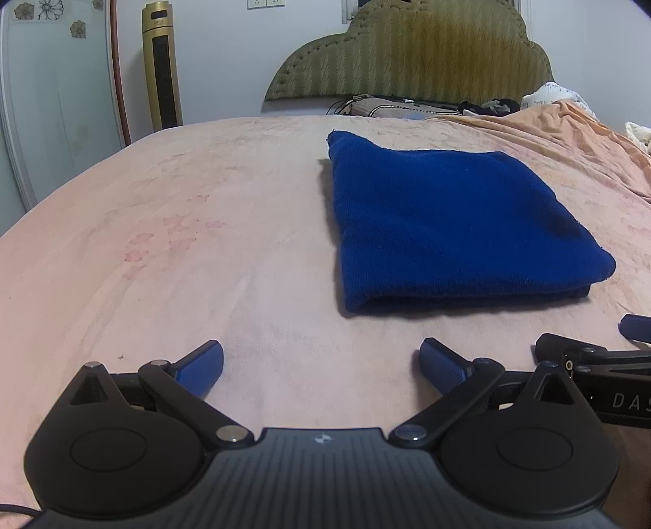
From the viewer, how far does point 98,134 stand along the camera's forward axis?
3.139 ft

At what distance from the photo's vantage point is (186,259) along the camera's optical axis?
0.208m

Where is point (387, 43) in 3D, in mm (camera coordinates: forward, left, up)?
(1139, -314, 1092)

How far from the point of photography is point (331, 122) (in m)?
0.594

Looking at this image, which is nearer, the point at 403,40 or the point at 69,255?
the point at 69,255

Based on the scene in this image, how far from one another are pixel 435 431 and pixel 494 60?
1926 mm

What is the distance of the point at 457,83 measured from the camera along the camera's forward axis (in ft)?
4.245

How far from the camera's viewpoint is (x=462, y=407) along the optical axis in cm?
7.0

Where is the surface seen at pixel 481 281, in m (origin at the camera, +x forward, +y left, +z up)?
(0.157, -0.090, -0.006)

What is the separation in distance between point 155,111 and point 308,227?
1.179 meters

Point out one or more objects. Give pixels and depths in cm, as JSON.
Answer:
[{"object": "folded blue sweater", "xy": [448, 228], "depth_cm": 19.0}]

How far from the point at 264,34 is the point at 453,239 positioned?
1.436 meters

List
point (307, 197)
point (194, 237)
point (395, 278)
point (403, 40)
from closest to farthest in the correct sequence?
1. point (395, 278)
2. point (194, 237)
3. point (307, 197)
4. point (403, 40)

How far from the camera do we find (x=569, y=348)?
10.5 cm

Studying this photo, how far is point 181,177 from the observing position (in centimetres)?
34.8

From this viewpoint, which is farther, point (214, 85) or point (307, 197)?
point (214, 85)

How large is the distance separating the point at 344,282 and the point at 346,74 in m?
1.413

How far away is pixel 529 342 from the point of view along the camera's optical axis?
0.478 feet
